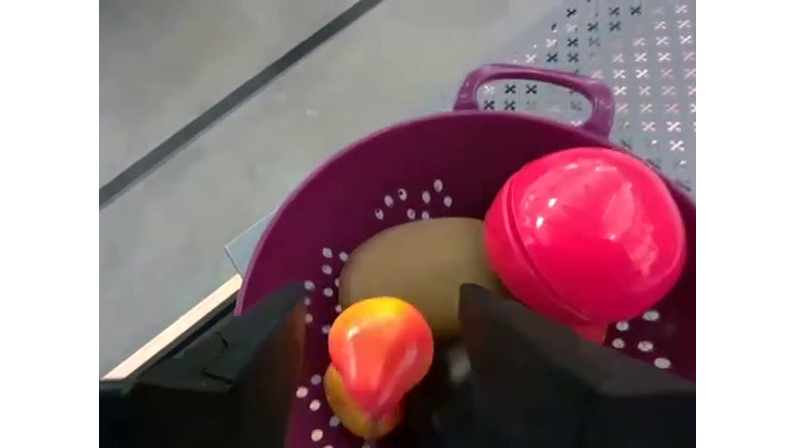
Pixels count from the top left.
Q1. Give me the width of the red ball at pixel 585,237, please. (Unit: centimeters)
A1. 5.3 cm.

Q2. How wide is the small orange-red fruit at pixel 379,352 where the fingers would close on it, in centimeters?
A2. 3.0 cm.

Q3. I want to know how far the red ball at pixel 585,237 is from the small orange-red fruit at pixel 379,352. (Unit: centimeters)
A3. 6.4 cm.

